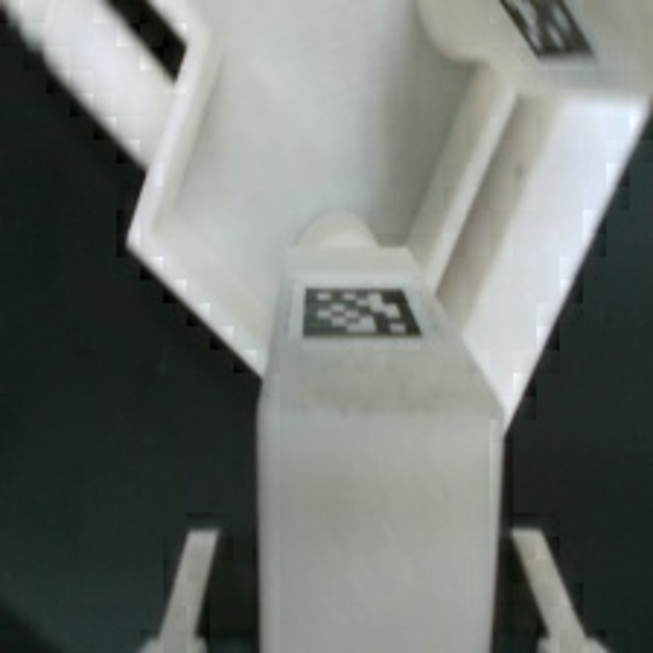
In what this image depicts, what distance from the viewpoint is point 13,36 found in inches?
5.18

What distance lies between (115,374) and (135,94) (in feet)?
0.180

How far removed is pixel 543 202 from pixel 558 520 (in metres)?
0.080

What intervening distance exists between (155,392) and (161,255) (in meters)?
0.043

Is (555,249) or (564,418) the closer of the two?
(555,249)

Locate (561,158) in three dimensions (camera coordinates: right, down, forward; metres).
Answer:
(0.059, -0.024, 0.119)

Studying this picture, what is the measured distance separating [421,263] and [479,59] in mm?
38

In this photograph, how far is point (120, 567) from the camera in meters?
0.158

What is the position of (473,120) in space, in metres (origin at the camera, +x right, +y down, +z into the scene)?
(0.041, -0.033, 0.134)

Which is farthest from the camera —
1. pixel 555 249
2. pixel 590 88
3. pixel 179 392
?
pixel 179 392

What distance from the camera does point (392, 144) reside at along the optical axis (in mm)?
143

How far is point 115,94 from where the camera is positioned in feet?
0.390

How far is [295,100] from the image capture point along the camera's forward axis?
139 mm

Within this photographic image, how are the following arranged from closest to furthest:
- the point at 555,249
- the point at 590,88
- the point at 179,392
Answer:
1. the point at 590,88
2. the point at 555,249
3. the point at 179,392

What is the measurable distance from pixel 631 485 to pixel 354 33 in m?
0.135

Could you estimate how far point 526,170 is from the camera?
0.393 feet

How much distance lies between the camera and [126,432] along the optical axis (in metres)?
0.152

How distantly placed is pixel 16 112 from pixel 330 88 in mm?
92

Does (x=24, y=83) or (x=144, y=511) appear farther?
(x=144, y=511)

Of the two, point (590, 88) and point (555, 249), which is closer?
point (590, 88)

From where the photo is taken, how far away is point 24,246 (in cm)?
14.1

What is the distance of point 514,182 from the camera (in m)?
0.120

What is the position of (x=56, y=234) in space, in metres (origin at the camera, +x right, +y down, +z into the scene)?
(-0.083, -0.015, 0.141)
